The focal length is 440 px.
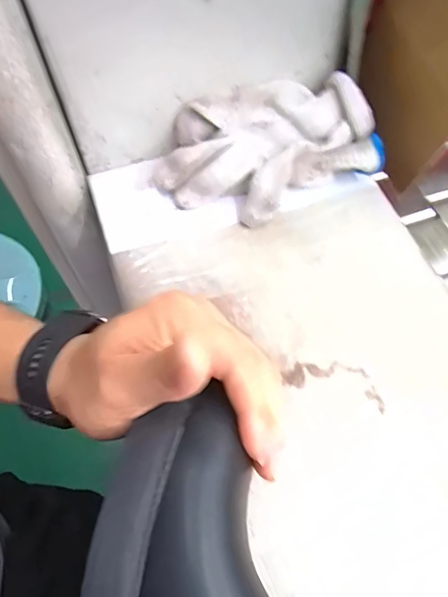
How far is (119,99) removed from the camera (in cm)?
35.1

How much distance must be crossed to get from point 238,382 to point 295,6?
297 millimetres

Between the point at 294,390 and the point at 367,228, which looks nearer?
the point at 294,390

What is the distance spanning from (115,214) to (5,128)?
0.339ft

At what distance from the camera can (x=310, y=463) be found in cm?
29.1

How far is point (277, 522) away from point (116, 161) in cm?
32.1

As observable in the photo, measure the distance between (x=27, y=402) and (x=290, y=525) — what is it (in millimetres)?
176

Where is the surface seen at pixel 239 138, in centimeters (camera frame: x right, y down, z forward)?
(1.3, -13.5, 37.3)

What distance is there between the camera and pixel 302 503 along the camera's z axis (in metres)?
0.281

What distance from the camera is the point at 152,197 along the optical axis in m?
0.392

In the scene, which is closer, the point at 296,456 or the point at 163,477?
the point at 163,477

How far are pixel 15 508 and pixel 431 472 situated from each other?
1.181ft

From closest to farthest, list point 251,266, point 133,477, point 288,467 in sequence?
1. point 133,477
2. point 288,467
3. point 251,266

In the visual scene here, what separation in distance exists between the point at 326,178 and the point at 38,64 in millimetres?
241

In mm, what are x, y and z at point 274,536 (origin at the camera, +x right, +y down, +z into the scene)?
(31, 147, 272)

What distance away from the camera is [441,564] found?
26.0 centimetres

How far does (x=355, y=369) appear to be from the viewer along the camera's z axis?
1.030 feet

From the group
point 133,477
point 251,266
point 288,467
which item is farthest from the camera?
point 251,266

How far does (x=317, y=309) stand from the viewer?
343 millimetres

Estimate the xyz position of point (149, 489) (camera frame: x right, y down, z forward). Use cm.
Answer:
(-3.1, 7.9, 18.2)

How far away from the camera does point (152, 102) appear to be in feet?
1.191

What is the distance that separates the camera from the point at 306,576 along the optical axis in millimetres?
262

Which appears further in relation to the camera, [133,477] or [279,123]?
[279,123]
